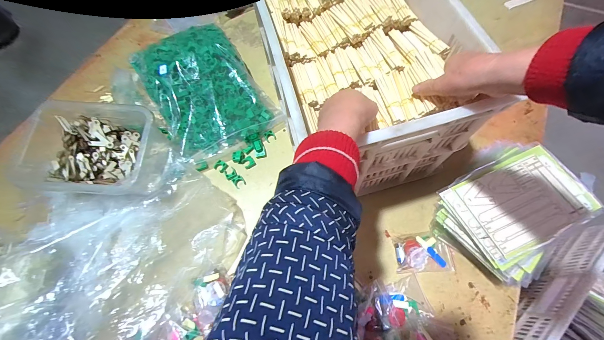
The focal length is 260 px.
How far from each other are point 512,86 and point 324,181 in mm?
222

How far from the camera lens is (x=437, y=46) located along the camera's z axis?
0.435m

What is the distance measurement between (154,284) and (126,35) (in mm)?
757

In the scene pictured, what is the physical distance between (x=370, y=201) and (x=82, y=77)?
32.66 inches

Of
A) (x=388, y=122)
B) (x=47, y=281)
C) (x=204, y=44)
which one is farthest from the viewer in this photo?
(x=204, y=44)

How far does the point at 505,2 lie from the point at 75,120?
1172 mm

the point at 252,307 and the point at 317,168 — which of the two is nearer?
the point at 252,307

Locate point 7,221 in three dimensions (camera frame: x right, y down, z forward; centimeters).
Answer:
(-64.0, 11.3, 55.6)

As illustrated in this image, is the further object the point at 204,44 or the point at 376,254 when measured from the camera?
the point at 204,44

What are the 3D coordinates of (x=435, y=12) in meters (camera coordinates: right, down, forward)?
(0.230, -0.271, 0.441)

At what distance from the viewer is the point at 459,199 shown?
0.464 metres

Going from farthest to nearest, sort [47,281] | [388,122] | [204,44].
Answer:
1. [204,44]
2. [47,281]
3. [388,122]

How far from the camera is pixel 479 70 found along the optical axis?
0.279 m

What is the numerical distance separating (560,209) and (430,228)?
0.684 ft

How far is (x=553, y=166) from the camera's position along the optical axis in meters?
0.476

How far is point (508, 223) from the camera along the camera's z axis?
1.453ft

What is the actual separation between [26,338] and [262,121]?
1.689ft

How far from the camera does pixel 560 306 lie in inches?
22.81

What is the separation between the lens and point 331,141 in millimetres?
242

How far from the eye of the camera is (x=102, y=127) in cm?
54.4

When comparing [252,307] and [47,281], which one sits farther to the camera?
[47,281]

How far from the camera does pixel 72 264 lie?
40.1cm

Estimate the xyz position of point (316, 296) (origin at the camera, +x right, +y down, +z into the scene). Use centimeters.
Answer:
(1.0, 8.1, 16.4)
